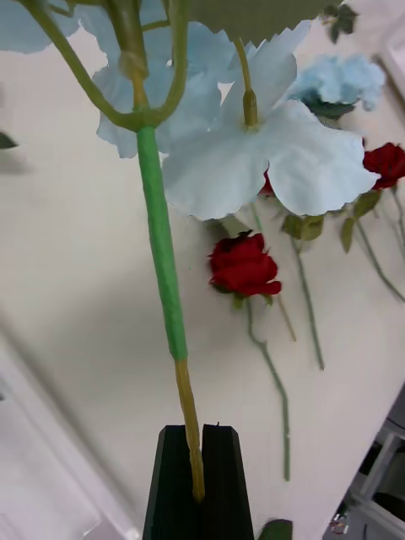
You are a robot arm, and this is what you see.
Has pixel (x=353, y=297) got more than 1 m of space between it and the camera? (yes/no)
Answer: no
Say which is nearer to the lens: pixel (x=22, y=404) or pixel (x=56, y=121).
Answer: pixel (x=22, y=404)
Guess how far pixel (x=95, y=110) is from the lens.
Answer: around 0.380 m
